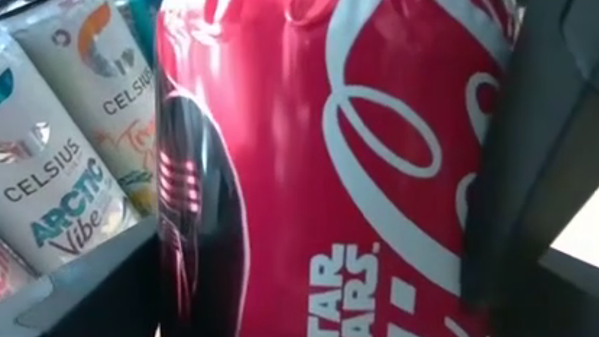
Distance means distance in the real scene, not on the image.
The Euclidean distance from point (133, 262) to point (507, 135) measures 6cm.
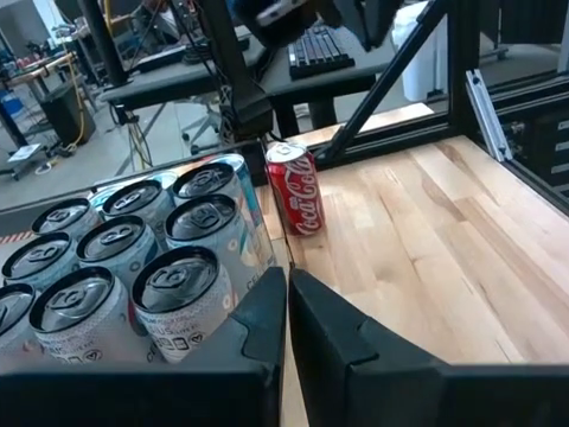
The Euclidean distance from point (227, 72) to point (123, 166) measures 292cm.
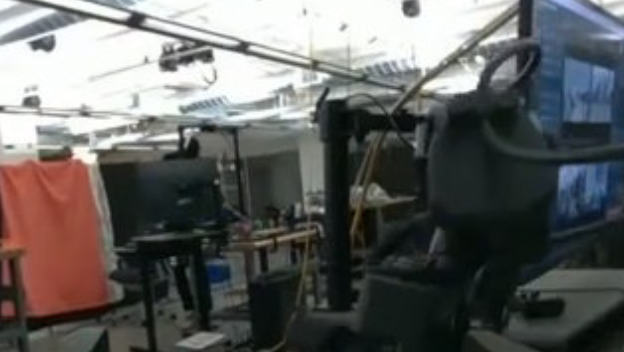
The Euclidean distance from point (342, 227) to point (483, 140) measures 89cm.
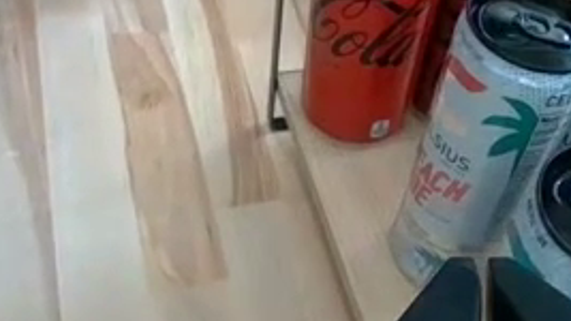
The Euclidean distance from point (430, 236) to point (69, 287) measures 20cm.
